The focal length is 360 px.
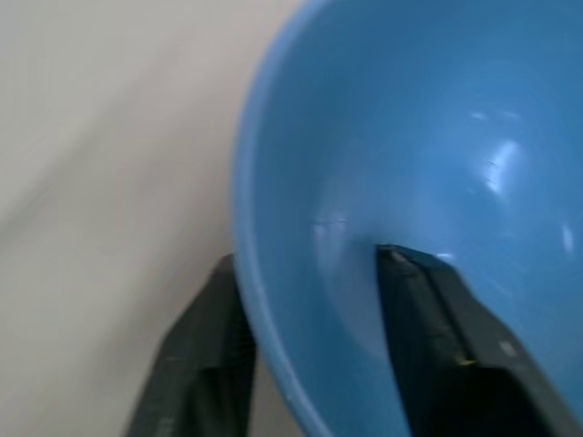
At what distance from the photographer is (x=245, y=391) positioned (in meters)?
0.068

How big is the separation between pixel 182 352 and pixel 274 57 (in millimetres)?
53

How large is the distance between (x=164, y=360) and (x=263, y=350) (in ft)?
0.056

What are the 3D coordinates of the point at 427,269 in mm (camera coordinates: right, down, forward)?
(29, 10, 74)

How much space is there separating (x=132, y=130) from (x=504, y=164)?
0.402 ft

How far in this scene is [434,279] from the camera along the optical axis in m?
0.071

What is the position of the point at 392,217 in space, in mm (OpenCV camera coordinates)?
(32, -1, 109)

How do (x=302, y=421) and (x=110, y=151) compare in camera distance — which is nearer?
(x=302, y=421)

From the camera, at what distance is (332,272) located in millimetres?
98

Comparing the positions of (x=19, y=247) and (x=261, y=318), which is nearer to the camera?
(x=261, y=318)

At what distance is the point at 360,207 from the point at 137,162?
0.070 meters

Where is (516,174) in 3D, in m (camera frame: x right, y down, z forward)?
(0.077, -0.015, 0.119)

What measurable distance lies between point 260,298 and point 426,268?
0.116 ft

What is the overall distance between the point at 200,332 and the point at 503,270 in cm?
10.2

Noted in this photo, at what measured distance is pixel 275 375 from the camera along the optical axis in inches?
2.37

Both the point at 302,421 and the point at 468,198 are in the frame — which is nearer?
the point at 302,421

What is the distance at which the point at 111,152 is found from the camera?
0.369 ft

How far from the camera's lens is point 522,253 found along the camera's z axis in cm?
11.8

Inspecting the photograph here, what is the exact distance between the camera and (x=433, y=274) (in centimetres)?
7.2

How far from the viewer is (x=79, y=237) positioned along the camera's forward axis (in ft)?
0.339

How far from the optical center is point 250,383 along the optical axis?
2.79 inches
